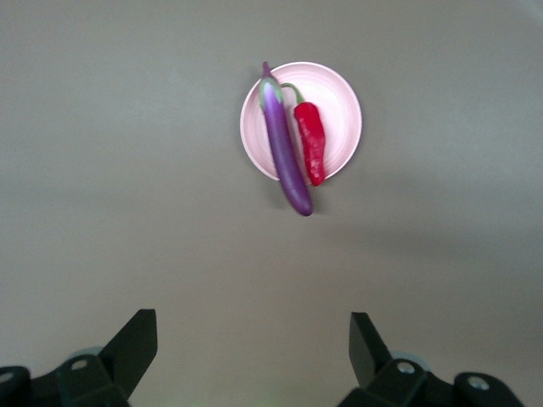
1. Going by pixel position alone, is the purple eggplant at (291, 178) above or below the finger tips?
above
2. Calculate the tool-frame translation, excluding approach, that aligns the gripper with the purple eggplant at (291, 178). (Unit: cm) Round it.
right by 4 cm, then up by 8 cm
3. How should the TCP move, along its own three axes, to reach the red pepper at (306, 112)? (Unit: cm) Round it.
right by 6 cm, then up by 18 cm, then forward by 38 cm
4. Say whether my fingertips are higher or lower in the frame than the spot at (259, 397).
higher
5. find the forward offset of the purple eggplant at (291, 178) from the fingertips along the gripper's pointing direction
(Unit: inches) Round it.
14 in
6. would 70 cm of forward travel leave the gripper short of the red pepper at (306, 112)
no
